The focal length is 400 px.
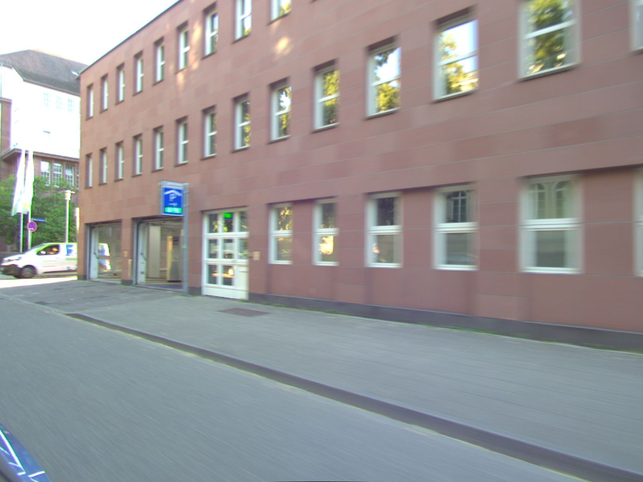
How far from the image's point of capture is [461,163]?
275 inches

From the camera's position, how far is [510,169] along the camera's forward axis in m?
6.46

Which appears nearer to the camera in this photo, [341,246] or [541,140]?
[541,140]

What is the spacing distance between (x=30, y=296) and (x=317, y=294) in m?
10.6

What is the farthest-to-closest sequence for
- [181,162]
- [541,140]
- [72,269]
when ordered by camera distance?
[72,269], [181,162], [541,140]

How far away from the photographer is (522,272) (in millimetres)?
6326

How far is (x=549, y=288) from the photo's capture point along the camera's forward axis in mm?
6193

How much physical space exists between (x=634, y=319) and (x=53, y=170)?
4213 cm

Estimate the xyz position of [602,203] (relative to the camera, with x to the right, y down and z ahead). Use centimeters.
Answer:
(404, -53, 576)

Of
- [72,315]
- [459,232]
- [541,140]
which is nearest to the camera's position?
[541,140]

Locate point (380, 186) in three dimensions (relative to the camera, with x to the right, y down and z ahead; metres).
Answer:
(1.18, -1.07, 8.01)

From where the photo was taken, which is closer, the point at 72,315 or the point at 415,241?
the point at 415,241

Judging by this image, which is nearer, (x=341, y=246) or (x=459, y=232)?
(x=459, y=232)

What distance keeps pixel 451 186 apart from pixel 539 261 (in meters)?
1.93

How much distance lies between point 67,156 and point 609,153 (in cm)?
4184

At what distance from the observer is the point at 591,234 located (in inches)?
231

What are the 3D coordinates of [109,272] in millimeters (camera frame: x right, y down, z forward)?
(-10114, 1455, 19179)

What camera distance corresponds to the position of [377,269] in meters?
8.17

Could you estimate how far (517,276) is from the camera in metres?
6.38

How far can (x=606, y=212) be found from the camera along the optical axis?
573cm

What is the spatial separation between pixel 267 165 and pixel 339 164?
2.32m

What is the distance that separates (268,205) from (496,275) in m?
5.77

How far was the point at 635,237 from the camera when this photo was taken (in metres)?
5.54
